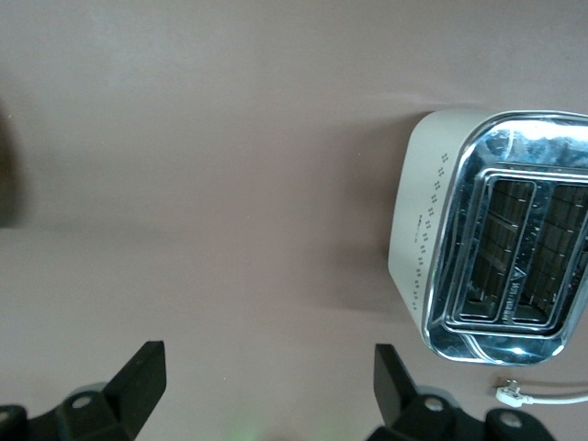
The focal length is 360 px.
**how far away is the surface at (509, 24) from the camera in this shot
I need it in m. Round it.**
The surface at (509, 24) sits about 0.42 m away.

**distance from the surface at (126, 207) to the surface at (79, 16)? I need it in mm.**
Looks like 240 mm.

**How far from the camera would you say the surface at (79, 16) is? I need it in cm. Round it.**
Depth: 43 cm.

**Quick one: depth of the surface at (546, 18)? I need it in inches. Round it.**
Close to 17 in.

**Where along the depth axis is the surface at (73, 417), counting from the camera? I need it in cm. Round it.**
Estimated at 10 cm.

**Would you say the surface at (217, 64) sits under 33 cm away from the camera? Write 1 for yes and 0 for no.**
0

